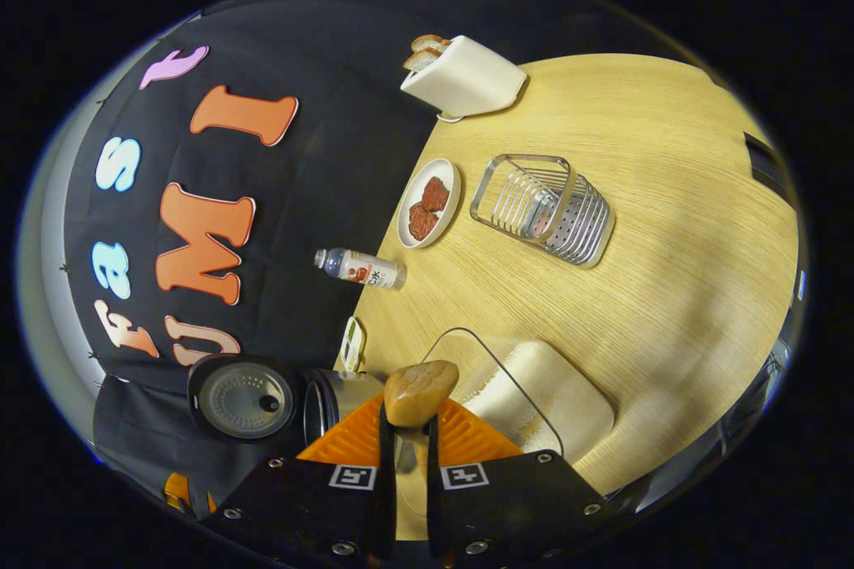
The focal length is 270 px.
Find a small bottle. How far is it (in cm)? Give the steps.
Position in the image: (362, 268)
Edges: (314, 256), (405, 279)
Span in pixels = sqrt((405 - 314)**2 + (279 - 256)**2) = 94 px
Physical span ~ 19.3 cm
Distance from the camera = focal length * physical span / span in pixels = 270 * 19.3 / 94 = 55.4 cm
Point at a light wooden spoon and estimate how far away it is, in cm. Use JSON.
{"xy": [418, 391], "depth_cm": 9.7}
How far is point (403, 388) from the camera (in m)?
0.099
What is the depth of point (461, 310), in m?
0.381
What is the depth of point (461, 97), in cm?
34.0
